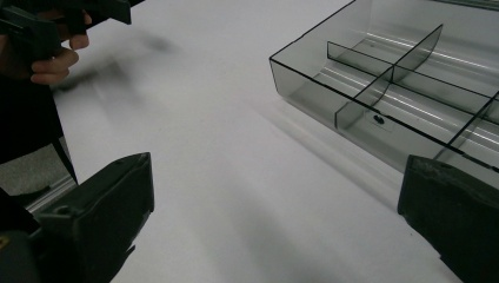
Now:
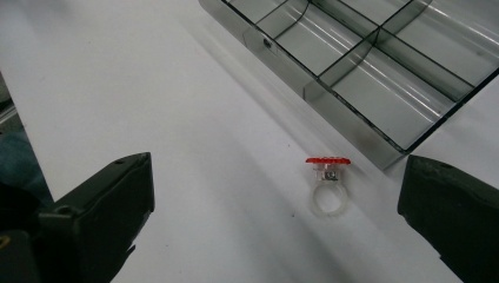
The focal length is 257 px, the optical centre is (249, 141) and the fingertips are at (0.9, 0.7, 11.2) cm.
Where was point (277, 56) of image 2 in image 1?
[391, 132]
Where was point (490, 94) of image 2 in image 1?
out of view
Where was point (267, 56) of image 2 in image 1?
[376, 133]
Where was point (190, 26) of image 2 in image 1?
[263, 110]
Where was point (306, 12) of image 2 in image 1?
[387, 92]
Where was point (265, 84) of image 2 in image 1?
[361, 164]
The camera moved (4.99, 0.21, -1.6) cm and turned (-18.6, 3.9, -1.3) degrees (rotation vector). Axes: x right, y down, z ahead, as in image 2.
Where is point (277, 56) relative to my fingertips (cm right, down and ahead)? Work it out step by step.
Match in image 1: (391, 132)
Lens distortion: small
Corrected for the turn = (391, 132) rotated by (18.6, -3.9, 1.3) degrees = (378, 50)
Disparity in x = 378 - 277 = 101 px
Pixels from centre = 378 - 249 = 129 px
Depth = (focal length * move right - pixels from centre * move ahead) / disparity = (257 * 4.99 - 129 * (-1.6)) / 101 = (1282.43 - (-206.4)) / 101 = 1488.83 / 101 = 14.7 cm
Right of the camera = (x - centre x) * depth / focal length = (277 - 249) * 14.7 / 257 = 1.6 cm
Down from the camera = (y - centre y) * depth / focal length = (56 - 141) * 14.7 / 257 = -4.9 cm
From the fingertips = (right, down, depth) - fingertips = (1.6, -4.9, 14.7) - (0.9, 0.7, 11.2) = (0.7, -5.6, 3.5) cm
Is that point where the fingertips would close? no
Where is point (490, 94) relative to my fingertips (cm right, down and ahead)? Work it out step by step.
Match in image 1: out of view, so can't triangulate
Depth ~ 14.9 cm
Right of the camera = (x - centre x) * depth / focal length = (490 - 249) * 14.9 / 257 = 14.0 cm
Down from the camera = (y - centre y) * depth / focal length = (94 - 141) * 14.9 / 257 = -2.7 cm
From the fingertips = (right, down, depth) - fingertips = (14.0, -2.7, 14.9) - (0.9, 0.7, 11.2) = (13.1, -3.4, 3.7) cm
Is that point where the fingertips would close? no
